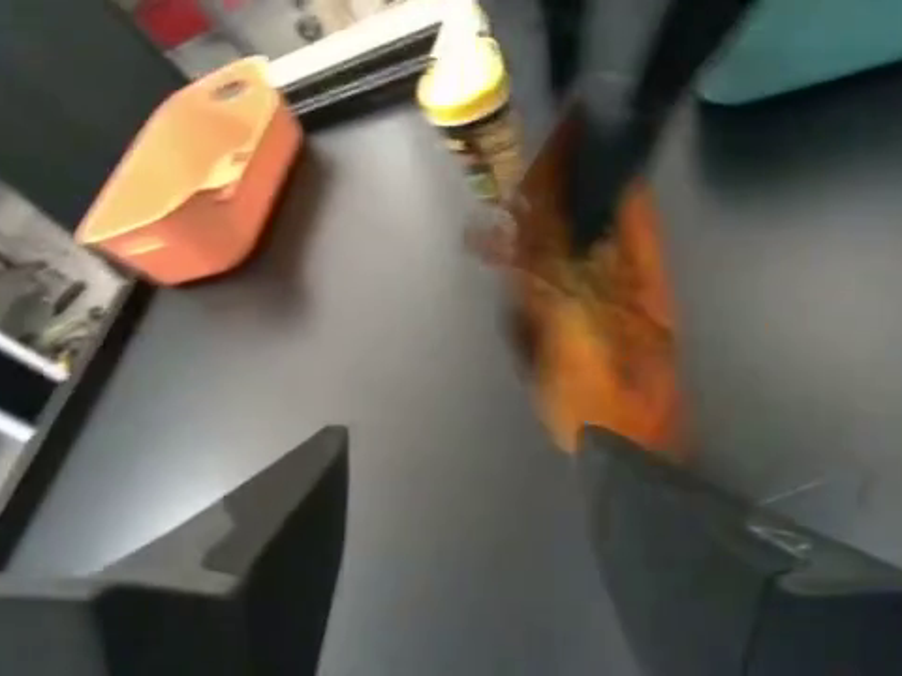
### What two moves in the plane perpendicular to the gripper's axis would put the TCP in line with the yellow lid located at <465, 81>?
right: 1.5 centimetres, then up: 7.4 centimetres

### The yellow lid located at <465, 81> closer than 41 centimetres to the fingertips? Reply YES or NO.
YES

